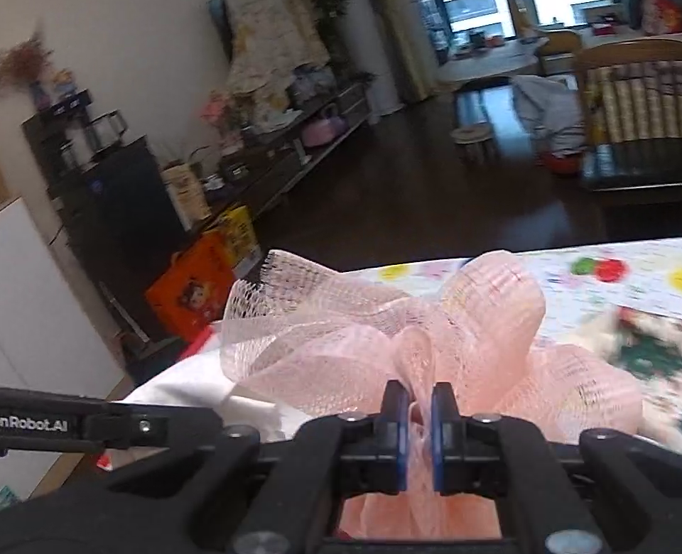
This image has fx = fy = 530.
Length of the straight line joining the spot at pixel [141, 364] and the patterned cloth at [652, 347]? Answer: 221.9 centimeters
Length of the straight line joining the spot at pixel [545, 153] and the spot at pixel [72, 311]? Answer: 232.4 centimeters
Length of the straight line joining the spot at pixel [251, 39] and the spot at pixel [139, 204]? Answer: 174.2 centimeters
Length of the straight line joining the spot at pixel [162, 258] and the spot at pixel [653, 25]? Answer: 316.3 centimeters
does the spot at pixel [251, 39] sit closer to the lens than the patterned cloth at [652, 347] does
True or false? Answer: false
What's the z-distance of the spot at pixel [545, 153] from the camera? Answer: 249.2 centimeters
